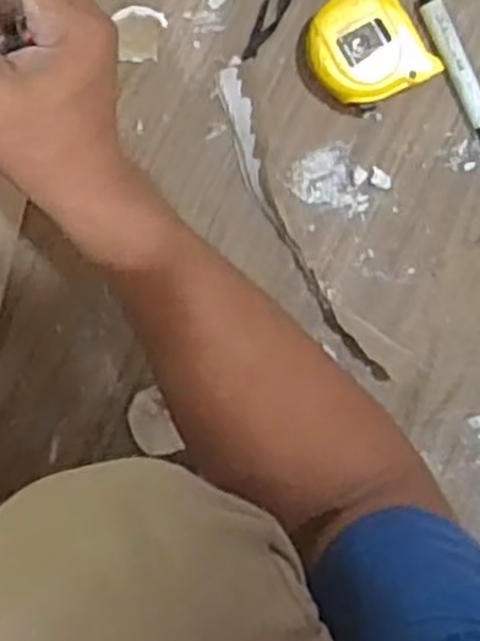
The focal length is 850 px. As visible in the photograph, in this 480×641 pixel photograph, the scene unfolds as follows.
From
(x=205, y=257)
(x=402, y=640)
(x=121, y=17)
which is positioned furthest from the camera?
(x=121, y=17)

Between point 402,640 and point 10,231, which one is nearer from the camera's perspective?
point 402,640

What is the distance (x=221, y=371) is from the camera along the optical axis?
0.429 metres

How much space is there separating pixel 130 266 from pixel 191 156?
0.199 m

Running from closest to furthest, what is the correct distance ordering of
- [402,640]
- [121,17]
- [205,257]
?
[402,640]
[205,257]
[121,17]

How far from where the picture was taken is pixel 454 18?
1.889ft

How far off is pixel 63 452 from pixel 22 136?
0.293 metres

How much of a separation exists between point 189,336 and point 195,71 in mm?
235

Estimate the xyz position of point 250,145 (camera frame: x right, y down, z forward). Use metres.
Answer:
(0.007, -0.122, 0.576)

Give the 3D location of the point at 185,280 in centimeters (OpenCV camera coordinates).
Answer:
(-2.6, -2.1, 41.2)

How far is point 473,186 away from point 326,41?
0.495 ft

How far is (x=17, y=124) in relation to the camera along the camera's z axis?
37.9 cm

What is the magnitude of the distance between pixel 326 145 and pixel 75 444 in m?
0.272

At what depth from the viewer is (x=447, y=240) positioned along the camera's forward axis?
1.971 feet

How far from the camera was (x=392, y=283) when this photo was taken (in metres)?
0.607

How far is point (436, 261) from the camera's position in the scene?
604 mm

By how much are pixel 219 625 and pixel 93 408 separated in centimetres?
35.0

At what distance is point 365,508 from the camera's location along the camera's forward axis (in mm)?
430

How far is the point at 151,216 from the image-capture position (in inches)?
15.96

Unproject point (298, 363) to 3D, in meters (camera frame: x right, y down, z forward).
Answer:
(0.029, 0.019, 0.434)

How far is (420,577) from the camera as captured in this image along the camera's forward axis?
1.185 ft

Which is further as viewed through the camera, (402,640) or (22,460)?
(22,460)
